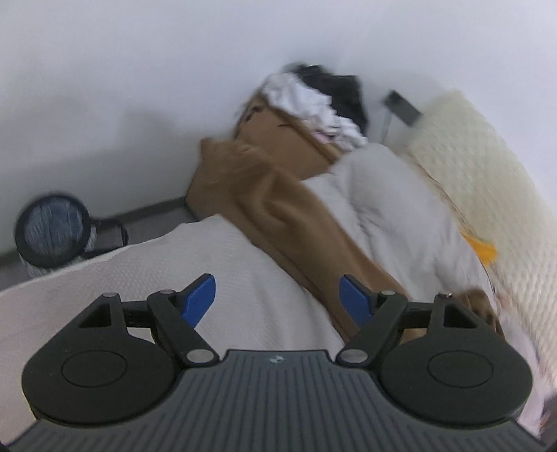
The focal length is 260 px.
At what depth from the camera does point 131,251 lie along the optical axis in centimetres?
28.2

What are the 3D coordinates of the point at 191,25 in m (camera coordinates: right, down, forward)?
(-0.258, -0.568, 0.584)

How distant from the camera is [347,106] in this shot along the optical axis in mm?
1066

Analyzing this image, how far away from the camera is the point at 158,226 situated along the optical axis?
1.055 metres

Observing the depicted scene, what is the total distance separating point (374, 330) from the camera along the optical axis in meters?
0.072

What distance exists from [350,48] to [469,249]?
3.480 ft

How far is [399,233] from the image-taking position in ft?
2.225

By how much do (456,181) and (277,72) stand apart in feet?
2.878

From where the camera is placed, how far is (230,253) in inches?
13.86

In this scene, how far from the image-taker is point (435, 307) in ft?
0.258

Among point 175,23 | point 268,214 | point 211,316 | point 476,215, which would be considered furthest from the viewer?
point 476,215

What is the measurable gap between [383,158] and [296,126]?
0.325 meters

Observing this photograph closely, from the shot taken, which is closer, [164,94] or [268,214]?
[268,214]

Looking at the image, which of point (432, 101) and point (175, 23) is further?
point (432, 101)

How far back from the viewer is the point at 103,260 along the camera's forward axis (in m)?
0.255

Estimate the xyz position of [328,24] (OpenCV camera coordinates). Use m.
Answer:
(0.208, -0.820, 0.872)

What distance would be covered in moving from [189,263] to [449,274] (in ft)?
2.457

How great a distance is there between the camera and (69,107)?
50.3 centimetres

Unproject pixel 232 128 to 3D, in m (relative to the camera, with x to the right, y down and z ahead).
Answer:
(-0.202, -0.385, 1.072)

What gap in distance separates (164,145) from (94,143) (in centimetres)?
28.3

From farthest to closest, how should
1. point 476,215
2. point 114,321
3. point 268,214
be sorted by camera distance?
point 476,215 > point 268,214 > point 114,321

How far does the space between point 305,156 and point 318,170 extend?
0.229 feet

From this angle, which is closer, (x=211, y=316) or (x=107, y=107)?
(x=211, y=316)
